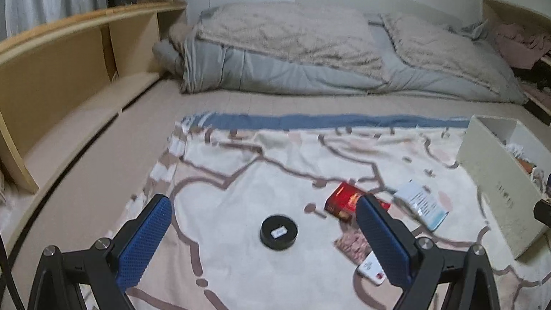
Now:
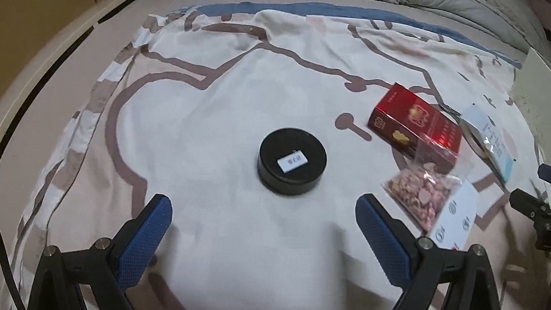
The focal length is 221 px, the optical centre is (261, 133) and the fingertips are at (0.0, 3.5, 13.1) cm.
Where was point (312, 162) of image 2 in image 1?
[290, 231]
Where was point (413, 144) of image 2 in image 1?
[351, 218]
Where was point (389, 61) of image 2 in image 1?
[346, 161]
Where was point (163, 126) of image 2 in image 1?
[202, 212]
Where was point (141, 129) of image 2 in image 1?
[189, 213]
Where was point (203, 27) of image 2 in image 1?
[218, 142]
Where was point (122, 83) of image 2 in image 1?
[172, 183]
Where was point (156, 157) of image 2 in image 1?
[201, 230]
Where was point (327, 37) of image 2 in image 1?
[302, 148]
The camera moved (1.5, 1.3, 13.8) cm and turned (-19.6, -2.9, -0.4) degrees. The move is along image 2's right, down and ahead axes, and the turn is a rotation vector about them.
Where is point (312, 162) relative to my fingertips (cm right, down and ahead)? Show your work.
Same point in image 1: (290, 231)
Lens distortion: too large to triangulate
Estimated depth ≈ 14.5 cm
Right of the camera = (x − centre x) × depth / focal length = (312 − 261) × 14.5 / 221 = 3.3 cm
Down from the camera = (y − centre y) × depth / focal length = (162 − 133) × 14.5 / 221 = 1.9 cm
From the fingertips = (right, down, depth) − fingertips = (3.3, 1.9, 14.5) − (0.0, 3.5, 13.1) = (3.3, -1.6, 1.4) cm
Between the fingers? no
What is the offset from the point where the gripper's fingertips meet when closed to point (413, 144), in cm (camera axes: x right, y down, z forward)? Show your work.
Same point in image 1: (351, 218)
Lens distortion: too large to triangulate
Estimated depth ≈ 14.8 cm
Right of the camera ≈ 12.2 cm
Down from the camera ≈ 0.9 cm
From the fingertips = (right, down, depth) − fingertips = (12.2, 0.9, 14.8) − (0.0, 3.5, 13.1) = (12.2, -2.6, 1.7) cm
Between the fingers? no
